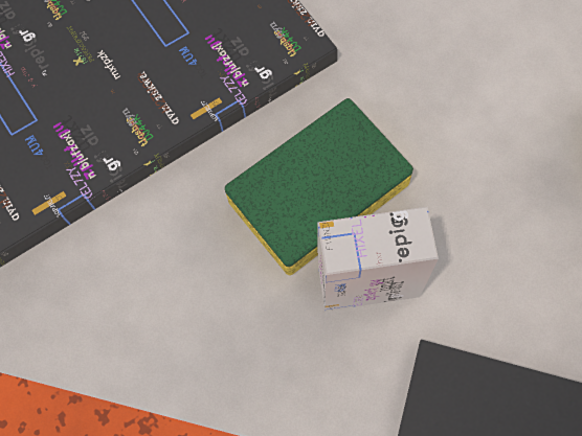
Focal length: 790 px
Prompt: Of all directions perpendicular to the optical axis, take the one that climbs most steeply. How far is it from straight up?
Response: 70 degrees.

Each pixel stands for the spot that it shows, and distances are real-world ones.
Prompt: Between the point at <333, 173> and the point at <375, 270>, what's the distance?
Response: 3.4in.

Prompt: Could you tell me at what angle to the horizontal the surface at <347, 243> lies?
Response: 0 degrees.

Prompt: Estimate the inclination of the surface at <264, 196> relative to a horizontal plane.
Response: 0 degrees.

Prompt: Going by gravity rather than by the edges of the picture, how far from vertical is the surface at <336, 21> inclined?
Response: 90 degrees.

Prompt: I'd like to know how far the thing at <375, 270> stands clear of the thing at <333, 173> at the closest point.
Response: 0.2in.

